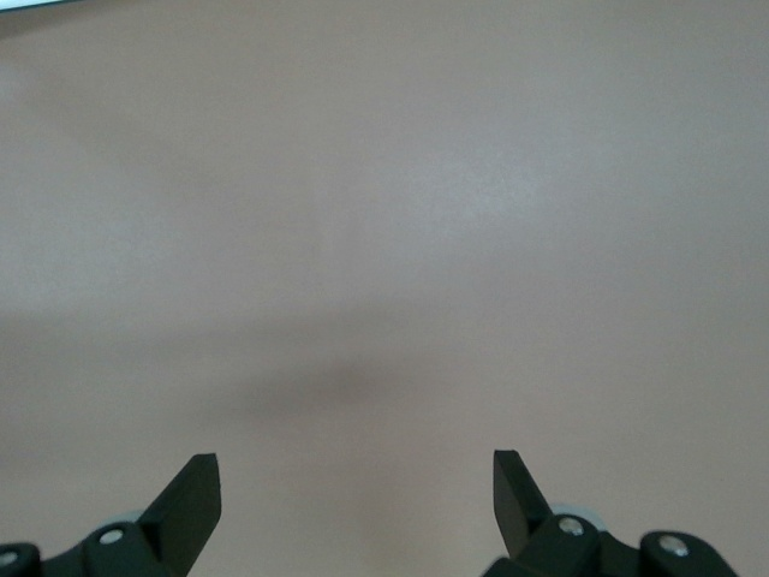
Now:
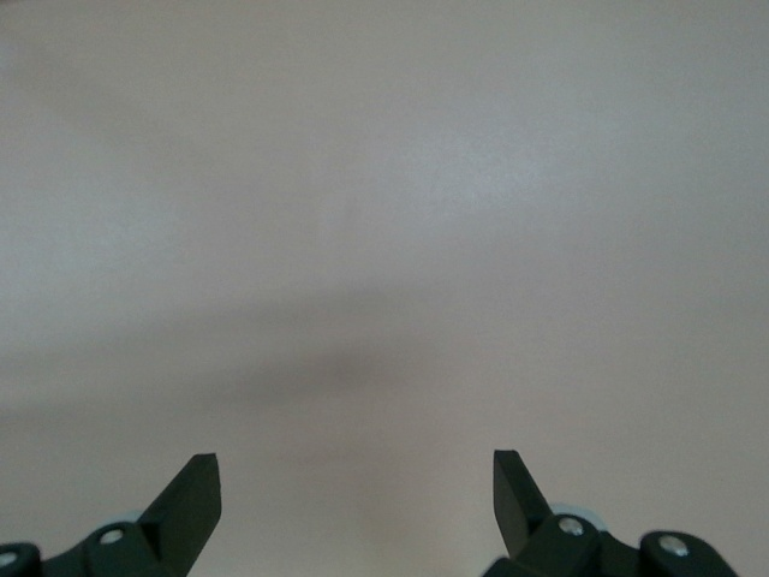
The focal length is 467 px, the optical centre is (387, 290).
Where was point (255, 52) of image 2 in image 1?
[262, 78]
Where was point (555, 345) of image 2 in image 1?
[553, 359]
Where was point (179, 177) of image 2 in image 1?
[188, 196]
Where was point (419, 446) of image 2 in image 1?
[421, 459]
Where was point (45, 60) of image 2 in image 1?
[62, 86]
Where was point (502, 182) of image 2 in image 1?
[500, 201]
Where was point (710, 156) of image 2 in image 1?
[700, 176]
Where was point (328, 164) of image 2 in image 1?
[332, 184]
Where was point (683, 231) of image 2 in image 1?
[675, 248]
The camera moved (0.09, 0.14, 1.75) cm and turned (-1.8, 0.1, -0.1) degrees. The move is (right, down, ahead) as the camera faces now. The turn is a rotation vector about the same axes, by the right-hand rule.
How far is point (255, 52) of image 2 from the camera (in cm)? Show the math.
In image 1: (262, 78)
Lens distortion: small
Corrected for the turn = (262, 78) rotated by (1.8, -0.1, 0.1) degrees = (260, 60)
Shift in y = 60 - 52 = 8 px, too small to triangulate
Depth ≈ 57.2 cm
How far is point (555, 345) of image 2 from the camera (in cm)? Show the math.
In image 1: (553, 359)
Lens distortion: small
Corrected for the turn = (553, 359) rotated by (1.8, -0.1, 0.1) degrees = (551, 344)
Shift in x = 551 - 555 = -4 px, too small to triangulate
Depth ≈ 60.0 cm
